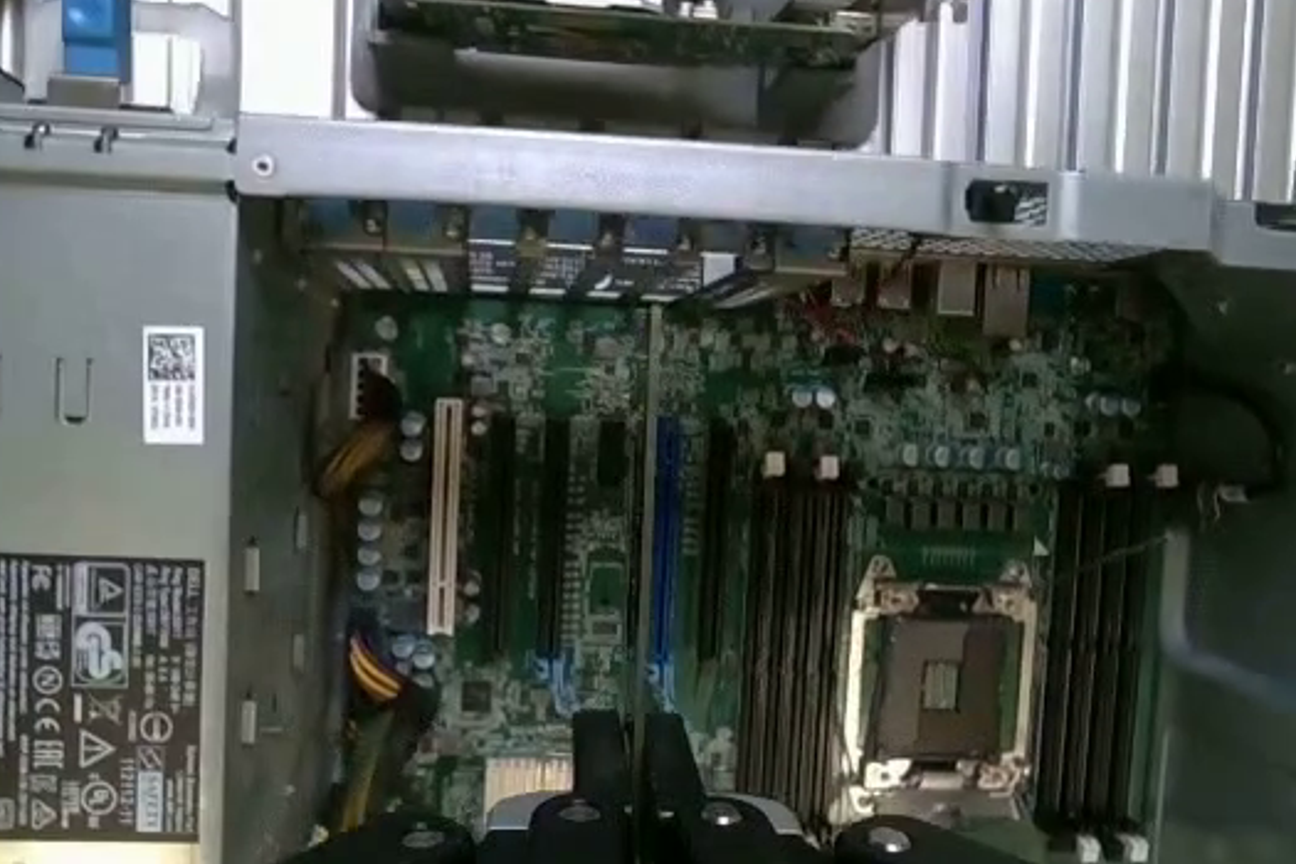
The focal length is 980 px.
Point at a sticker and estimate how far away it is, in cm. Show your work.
Position in the image: (87, 645)
Edge pixels: (83, 838), (86, 559)
Span in the image = √((86 - 83)² + (838 - 559)²) = 279 px
True span ≈ 6.2 cm
Distance from the camera = focal length × true span / span in the image = 980 × 6.2 / 279 = 21.8 cm
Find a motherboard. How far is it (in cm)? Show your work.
Position in the image: (828, 524)
Edge pixels: (355, 524), (1139, 564)
Span in the image = √((1139 - 355)² + (564 - 524)²) = 785 px
True span ≈ 30.9 cm
Distance from the camera = focal length × true span / span in the image = 980 × 30.9 / 785 = 38.6 cm
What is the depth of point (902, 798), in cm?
38.0
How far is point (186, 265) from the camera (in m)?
0.211
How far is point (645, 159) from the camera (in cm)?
21.3
